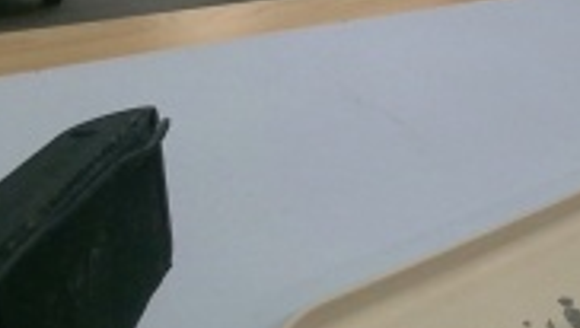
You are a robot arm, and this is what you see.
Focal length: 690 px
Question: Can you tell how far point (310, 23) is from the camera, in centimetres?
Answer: 51.6 centimetres, roughly.

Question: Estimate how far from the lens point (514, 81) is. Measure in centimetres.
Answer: I'd estimate 43.1 centimetres.

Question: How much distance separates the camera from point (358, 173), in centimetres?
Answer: 34.3 centimetres from the camera.

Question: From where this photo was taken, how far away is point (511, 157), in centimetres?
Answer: Close to 35.9 centimetres.

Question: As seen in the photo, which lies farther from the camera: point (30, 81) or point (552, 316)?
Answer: Point (30, 81) is deeper.

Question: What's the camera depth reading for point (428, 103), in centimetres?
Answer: The depth is 40.2 centimetres.

